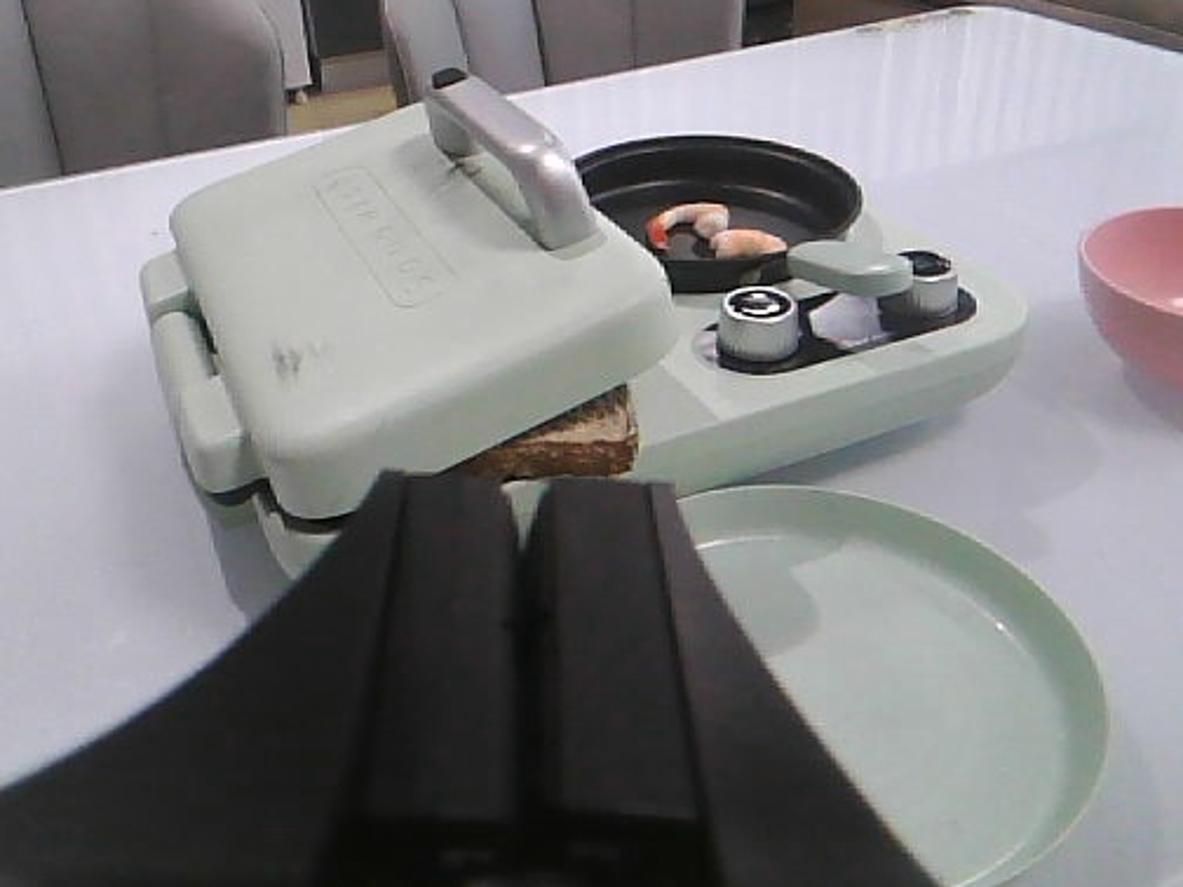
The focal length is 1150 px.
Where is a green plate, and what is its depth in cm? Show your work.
Location: (944, 681)
Edges: (802, 489), (1063, 836)
Apparent size = sqrt((1063 - 802)^2 + (836 - 489)^2) = 434 px
True size: about 15.8 cm
Depth = focal length * true size / apparent size = 1150 * 15.8 / 434 = 41.9 cm
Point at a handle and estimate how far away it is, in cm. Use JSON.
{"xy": [470, 118], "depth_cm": 48.4}
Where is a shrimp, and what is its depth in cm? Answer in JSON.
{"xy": [705, 214], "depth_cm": 60.5}
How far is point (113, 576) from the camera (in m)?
0.481
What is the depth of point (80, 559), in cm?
49.1
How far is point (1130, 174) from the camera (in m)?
0.782
